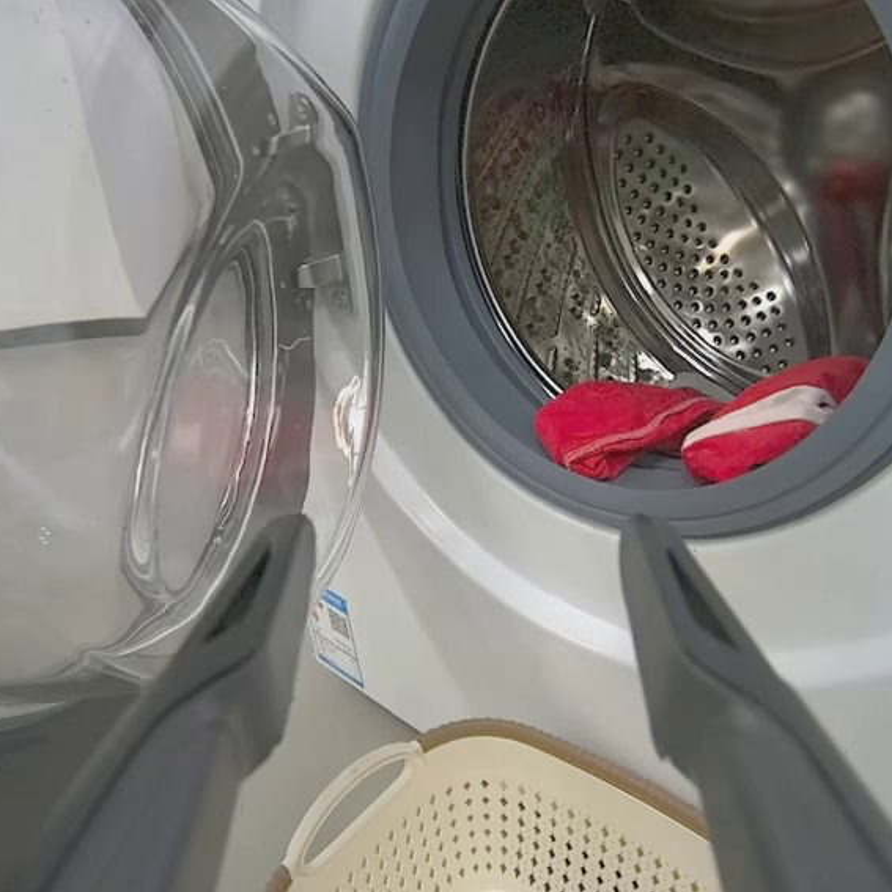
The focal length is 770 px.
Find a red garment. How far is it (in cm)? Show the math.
Location: (752, 431)
Edge pixels: (691, 471), (860, 358)
Size in the image = √((860 - 691)² + (471 - 358)²) = 203 px
Physical size ≈ 10.9 cm
Depth = focal length · physical size / size in the image = 770 · 10.9 / 203 = 41.3 cm
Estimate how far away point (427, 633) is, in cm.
57.2
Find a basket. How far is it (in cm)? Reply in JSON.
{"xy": [523, 864], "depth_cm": 53.1}
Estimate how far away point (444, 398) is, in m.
0.486
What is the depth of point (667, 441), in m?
0.454
